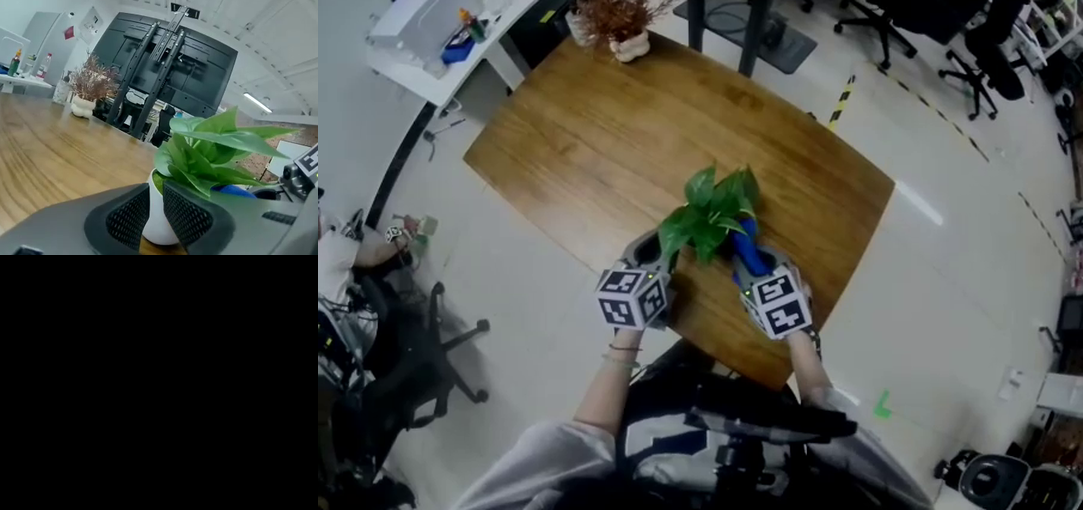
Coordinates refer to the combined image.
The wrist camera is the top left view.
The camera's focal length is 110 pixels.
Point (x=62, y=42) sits 932 millimetres from the camera.
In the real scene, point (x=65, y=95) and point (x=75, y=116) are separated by 150 millimetres, point to point.
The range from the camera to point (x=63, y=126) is 299 millimetres.
